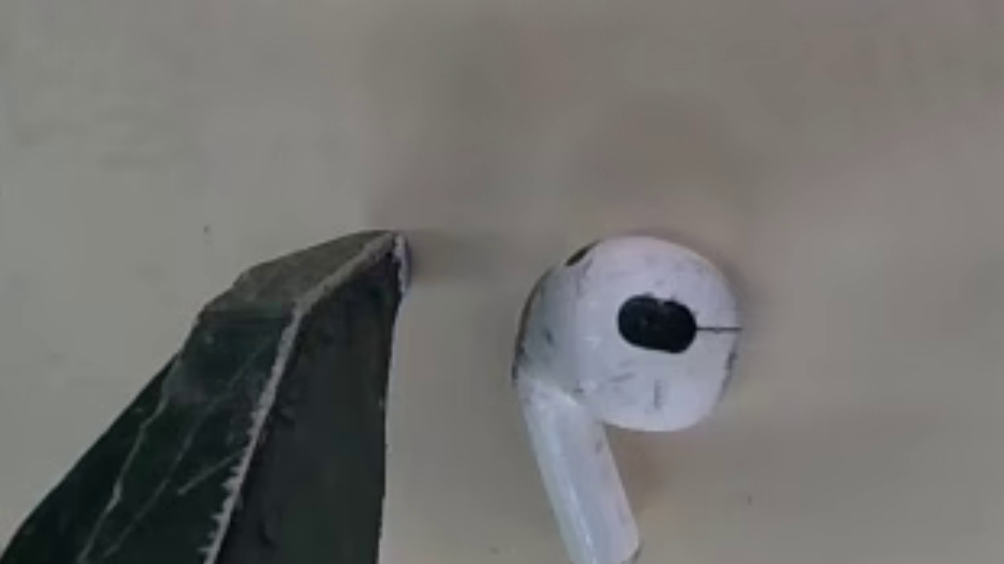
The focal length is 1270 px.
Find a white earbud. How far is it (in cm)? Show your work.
Pixel: (626, 341)
Edges: (515, 346), (668, 429)
Size in pixels = √((668 − 515)² + (429 − 346)²) = 174 px
Actual size ≈ 1.5 cm
Distance = focal length × actual size ÷ size in pixels = 1270 × 1.5 ÷ 174 = 10.9 cm
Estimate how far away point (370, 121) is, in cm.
10.2
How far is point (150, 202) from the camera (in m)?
0.103
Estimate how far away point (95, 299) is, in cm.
10.5
